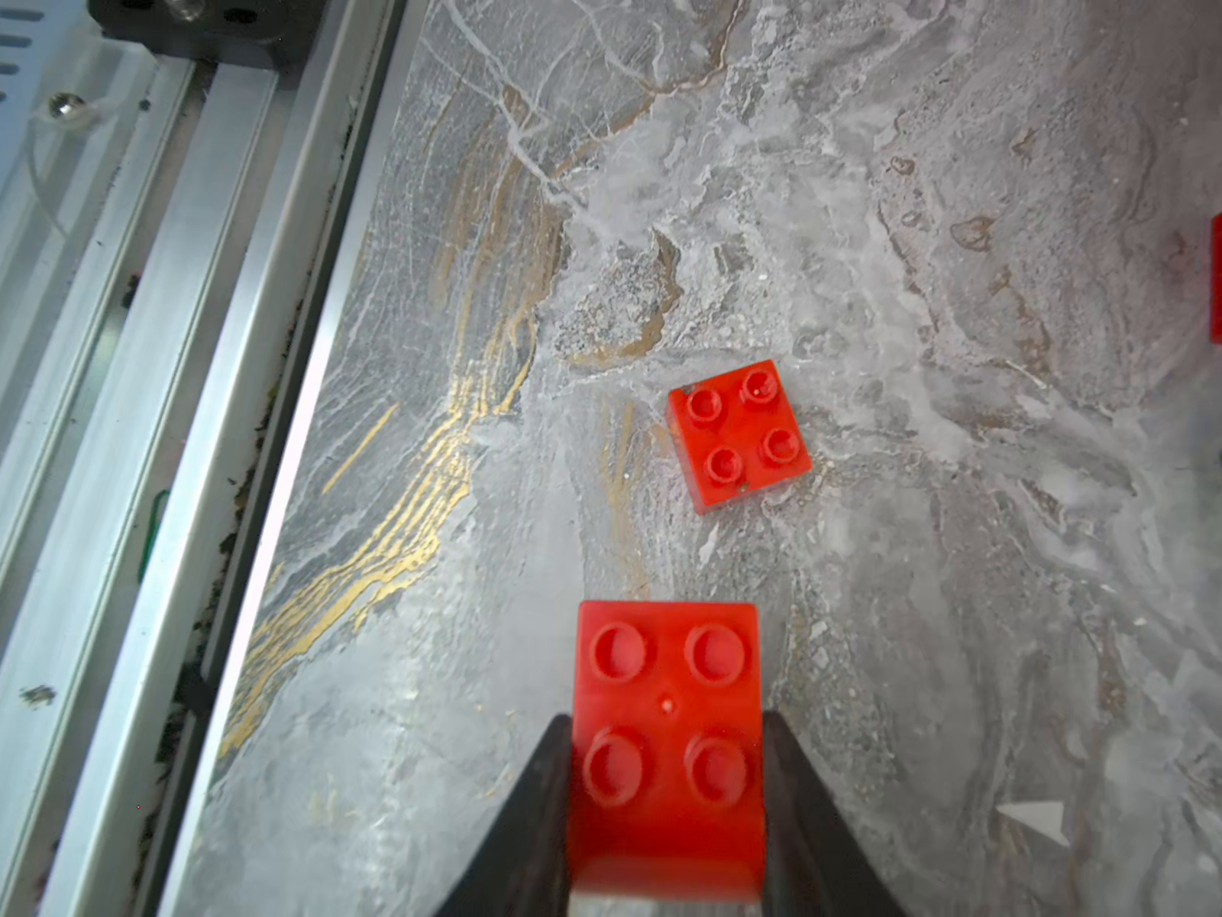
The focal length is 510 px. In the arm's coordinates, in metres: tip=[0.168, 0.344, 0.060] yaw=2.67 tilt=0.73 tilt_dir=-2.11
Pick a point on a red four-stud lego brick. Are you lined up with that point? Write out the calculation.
Red four-stud lego brick: at (665, 715)
Spot straight below the gripper: (674, 744)
Error right in the picture ≈ -0.003 m
Error up in the picture ≈ 0.008 m
Picture right, in the arm's axes = (cos(yaw), sin(yaw)) = (cos(2.67), sin(2.67)) = (-0.891, 0.454)
Picture up, in the arm's axes = (-sin(yaw), cos(yaw)) = (-0.454, -0.891)
Move = error right × picture right + error up × picture up = -0.003 × (-0.891, 0.454) + 0.008 × (-0.454, -0.891) = (-0.001, -0.008) m
Goal = tip + move = (0.168, 0.344) + (-0.001, -0.008) = (0.167, 0.336) m
Length of the move = √((-0.001)² + (-0.008)²) = 0.008 m
Lined up (within 0.02 m)? 0.008 < 0.02, so yes
